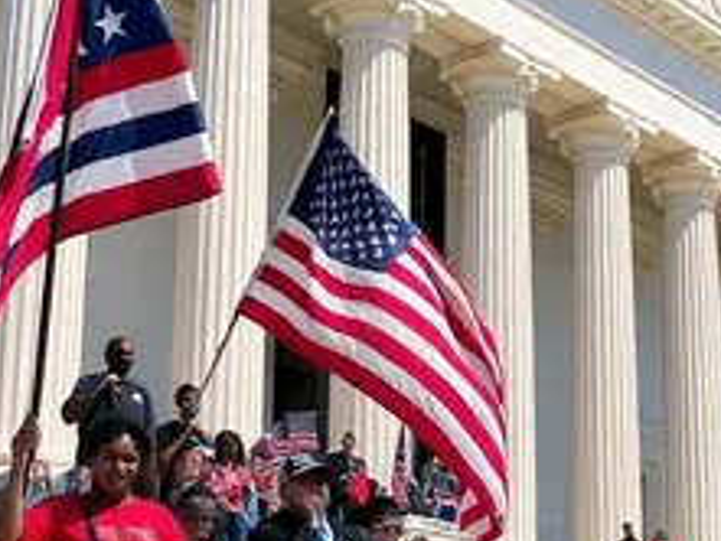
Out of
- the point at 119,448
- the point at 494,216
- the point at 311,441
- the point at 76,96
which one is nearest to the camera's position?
the point at 119,448

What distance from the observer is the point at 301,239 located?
9.10m

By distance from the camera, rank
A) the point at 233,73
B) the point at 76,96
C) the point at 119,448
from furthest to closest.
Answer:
the point at 233,73 → the point at 76,96 → the point at 119,448

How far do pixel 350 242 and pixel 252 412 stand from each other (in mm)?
12477

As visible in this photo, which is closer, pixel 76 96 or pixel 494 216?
pixel 76 96

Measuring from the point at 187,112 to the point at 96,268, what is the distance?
18.4 metres

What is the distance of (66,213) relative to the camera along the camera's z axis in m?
7.65

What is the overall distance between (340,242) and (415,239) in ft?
1.62

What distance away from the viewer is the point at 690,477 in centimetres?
2983

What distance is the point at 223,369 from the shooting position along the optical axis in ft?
71.0

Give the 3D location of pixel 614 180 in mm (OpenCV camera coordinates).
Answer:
(4580, -1620, 29420)

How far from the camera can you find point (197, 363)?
70.3 feet

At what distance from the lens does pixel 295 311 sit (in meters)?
9.00

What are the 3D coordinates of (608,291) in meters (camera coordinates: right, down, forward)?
(4.37, 0.37, 28.80)

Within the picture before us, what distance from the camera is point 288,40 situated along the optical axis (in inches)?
1138

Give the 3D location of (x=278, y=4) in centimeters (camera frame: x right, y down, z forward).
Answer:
(-133, -445, 2804)

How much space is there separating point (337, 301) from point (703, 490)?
71.6 ft

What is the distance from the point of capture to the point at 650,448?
3686 cm

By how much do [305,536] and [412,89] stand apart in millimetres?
23984

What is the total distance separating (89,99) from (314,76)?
22129mm

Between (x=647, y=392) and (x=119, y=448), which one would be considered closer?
(x=119, y=448)

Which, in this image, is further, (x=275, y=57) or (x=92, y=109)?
(x=275, y=57)

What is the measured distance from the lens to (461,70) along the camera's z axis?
27427mm
